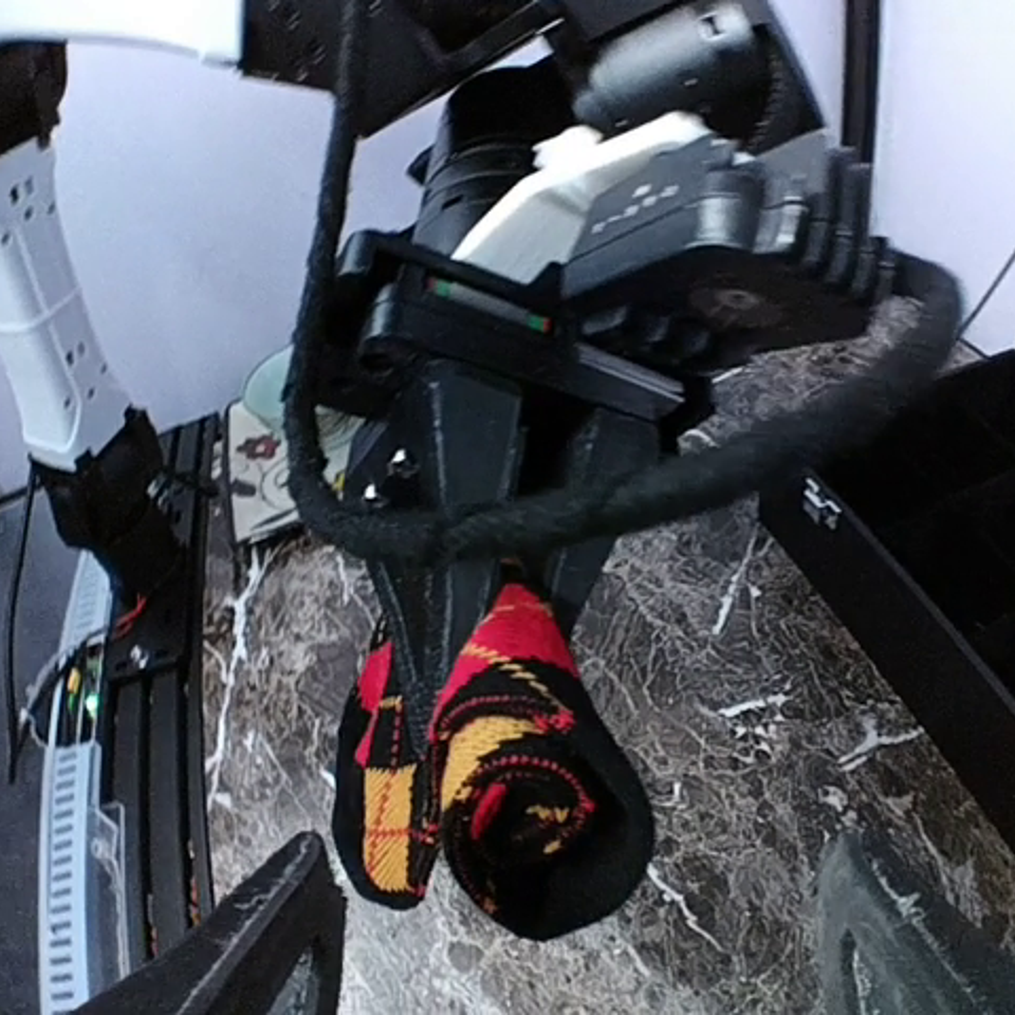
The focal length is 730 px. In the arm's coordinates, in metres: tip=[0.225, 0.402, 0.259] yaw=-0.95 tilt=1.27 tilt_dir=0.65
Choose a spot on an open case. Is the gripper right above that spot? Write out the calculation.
Open case: at (937, 677)
Spot straight below the gripper: (590, 912)
Offset right in the picture ≈ 0.167 m
Offset up in the picture ≈ 0.153 m
Picture right, in the arm's axes = (cos(yaw), sin(yaw)) = (cos(-0.95), sin(-0.95)) = (0.582, -0.813)
Picture up, in the arm's axes = (-sin(yaw), cos(yaw)) = (0.813, 0.582)
Move = offset right · picture right + offset up · picture up = 0.167 · (0.582, -0.813) + 0.153 · (0.813, 0.582) = (0.222, -0.047) m
New position = tip + move = (0.225, 0.402) + (0.222, -0.047) = (0.447, 0.355) m
Length of the move = √(0.222² + (-0.047)²) = 0.227 m
Lined up (within 0.02 m)? 0.227 ≥ 0.02, so no
